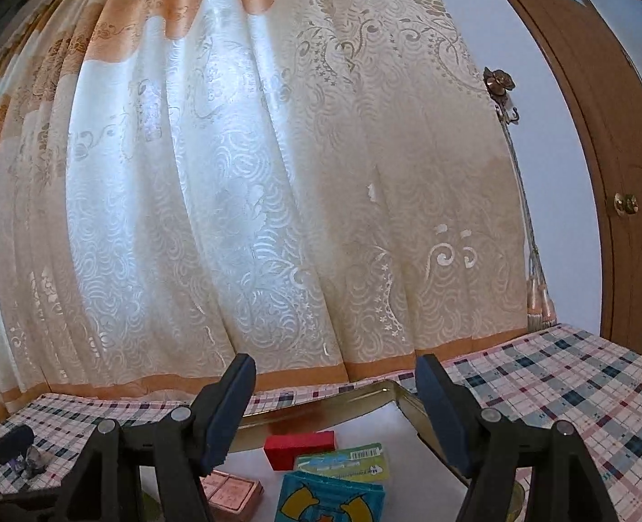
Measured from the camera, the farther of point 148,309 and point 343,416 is point 148,309.
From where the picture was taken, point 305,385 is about 37.3 cm away.
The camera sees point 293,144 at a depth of 35.4 cm.
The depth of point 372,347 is 36.9 cm.
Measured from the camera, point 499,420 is 6.0 cm away.
